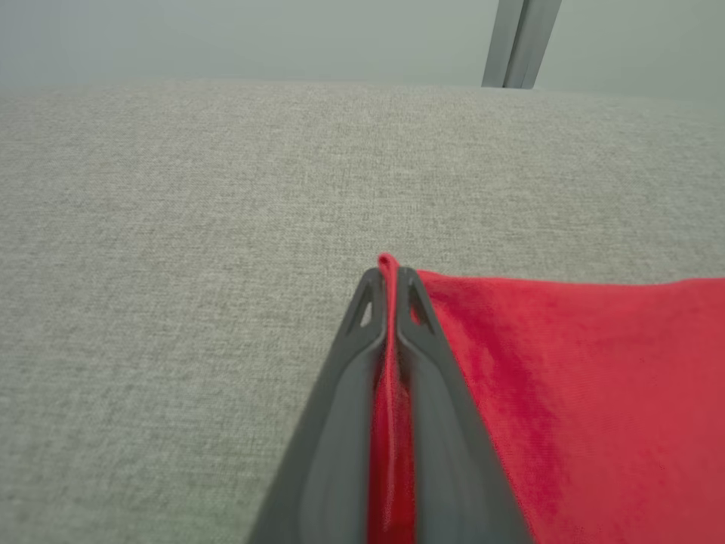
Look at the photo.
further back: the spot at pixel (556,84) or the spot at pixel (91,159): The spot at pixel (556,84)
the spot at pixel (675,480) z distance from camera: 8.4 cm
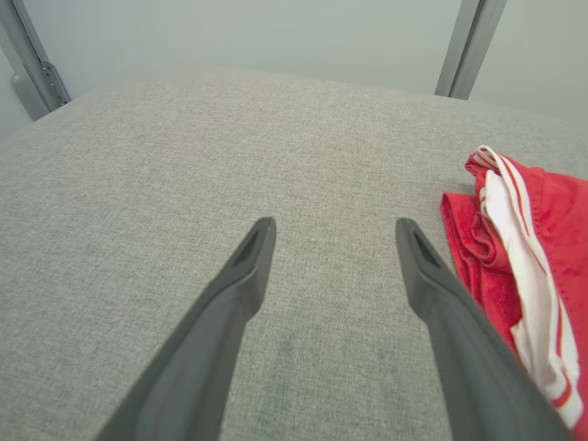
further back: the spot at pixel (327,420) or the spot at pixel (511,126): The spot at pixel (511,126)
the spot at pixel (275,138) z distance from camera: 26.7 cm
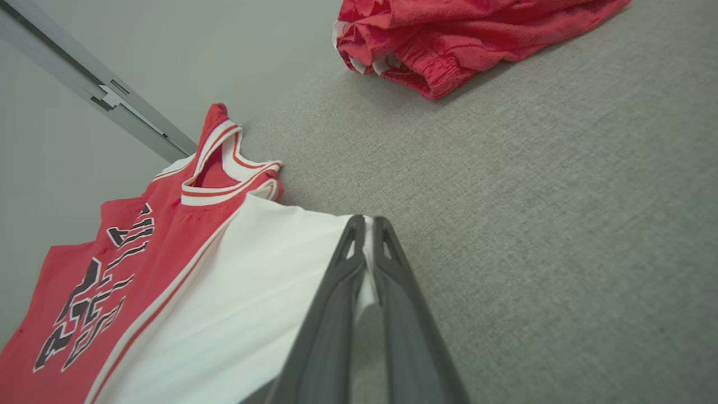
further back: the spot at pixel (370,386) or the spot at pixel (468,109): The spot at pixel (468,109)
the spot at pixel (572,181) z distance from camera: 10.8 cm
